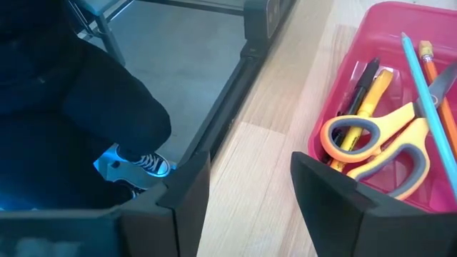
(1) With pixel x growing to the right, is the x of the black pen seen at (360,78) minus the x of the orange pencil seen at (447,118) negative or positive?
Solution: negative
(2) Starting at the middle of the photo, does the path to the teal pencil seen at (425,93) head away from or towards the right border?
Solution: towards
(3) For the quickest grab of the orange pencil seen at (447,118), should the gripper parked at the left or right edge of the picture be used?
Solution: right
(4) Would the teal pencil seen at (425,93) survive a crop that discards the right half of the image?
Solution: no
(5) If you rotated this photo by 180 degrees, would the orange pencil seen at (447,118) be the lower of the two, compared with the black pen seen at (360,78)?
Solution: no
